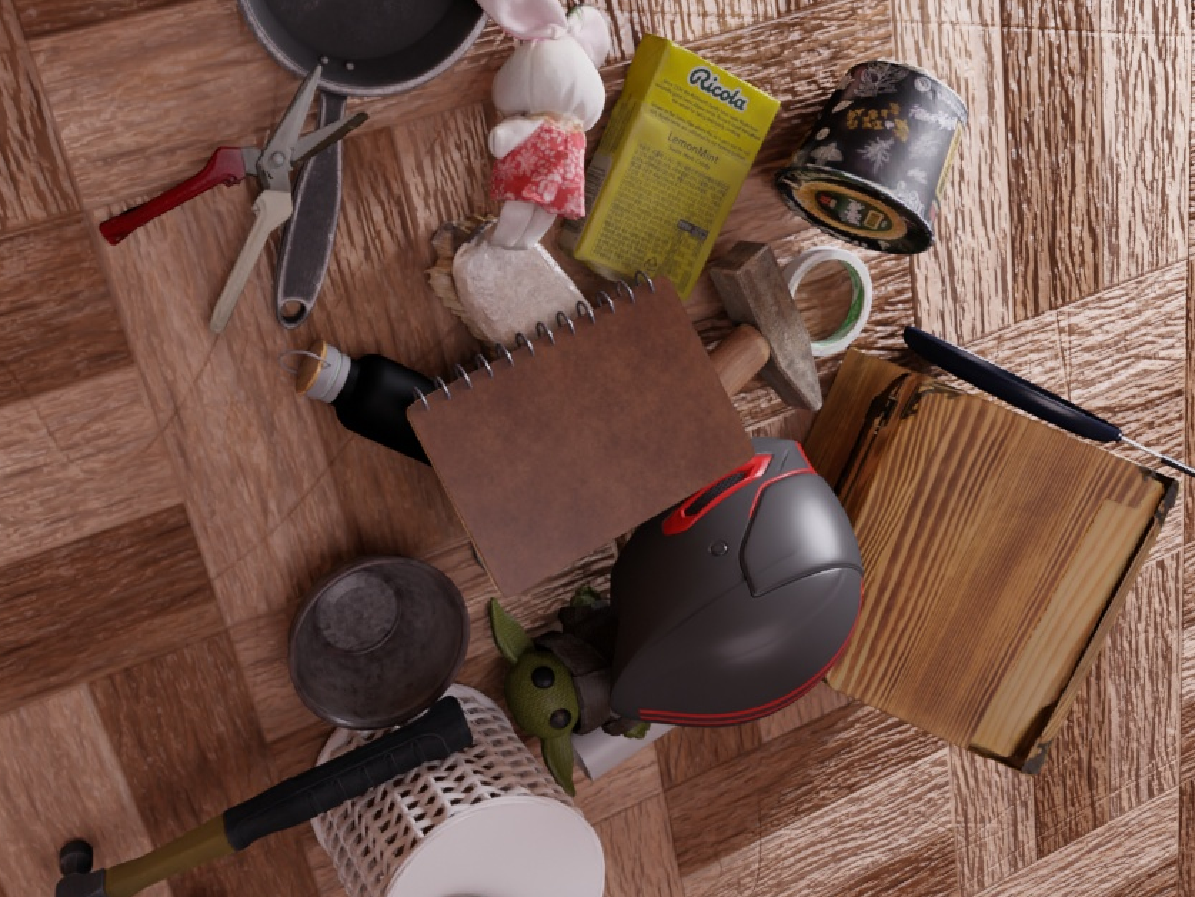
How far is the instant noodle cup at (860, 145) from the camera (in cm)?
105.0
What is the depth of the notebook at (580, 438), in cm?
97.1
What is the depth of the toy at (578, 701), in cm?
111.5
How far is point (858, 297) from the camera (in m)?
1.13
